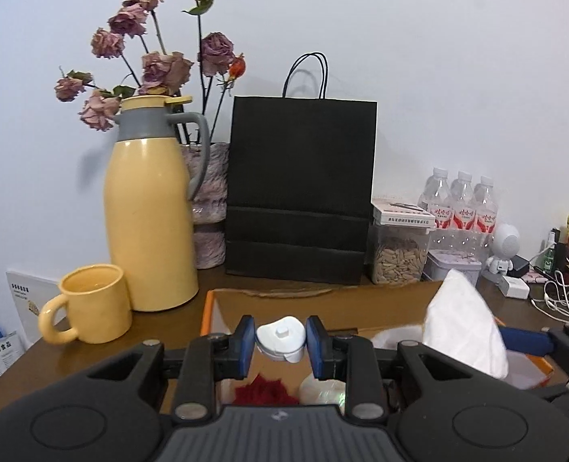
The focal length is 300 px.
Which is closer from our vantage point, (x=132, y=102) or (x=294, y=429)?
(x=294, y=429)

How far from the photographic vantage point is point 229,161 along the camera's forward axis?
51.2 cm

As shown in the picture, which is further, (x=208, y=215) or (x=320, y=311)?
(x=208, y=215)

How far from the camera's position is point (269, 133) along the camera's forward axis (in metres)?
0.50

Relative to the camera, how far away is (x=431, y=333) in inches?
6.58

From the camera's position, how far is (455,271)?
0.21 metres

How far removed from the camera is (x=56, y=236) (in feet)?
2.33

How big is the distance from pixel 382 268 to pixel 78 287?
498 mm

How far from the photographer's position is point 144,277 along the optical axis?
0.39m

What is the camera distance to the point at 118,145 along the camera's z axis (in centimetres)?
36.3

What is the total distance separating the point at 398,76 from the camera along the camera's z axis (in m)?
0.53

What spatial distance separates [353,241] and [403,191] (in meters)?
0.19

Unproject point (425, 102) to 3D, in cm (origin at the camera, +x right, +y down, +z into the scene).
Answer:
(29.6, -27.6, 54.2)

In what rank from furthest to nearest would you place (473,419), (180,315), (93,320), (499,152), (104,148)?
(104,148) > (499,152) > (180,315) > (93,320) > (473,419)

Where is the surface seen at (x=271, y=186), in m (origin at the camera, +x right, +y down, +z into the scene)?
(-0.023, -0.077, 0.515)

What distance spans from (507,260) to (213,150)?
675 mm

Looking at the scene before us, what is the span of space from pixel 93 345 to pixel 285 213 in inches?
14.61

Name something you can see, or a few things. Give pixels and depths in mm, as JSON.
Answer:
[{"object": "yellow thermos", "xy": [150, 219], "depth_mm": 376}, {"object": "small white cap", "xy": [281, 337], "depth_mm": 131}, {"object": "black paper bag", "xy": [300, 191], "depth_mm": 511}, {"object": "orange-rimmed cardboard box", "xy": [209, 312], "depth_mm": 289}, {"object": "seed jar", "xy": [398, 252], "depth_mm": 508}, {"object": "yellow mug", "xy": [92, 304], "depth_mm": 301}]
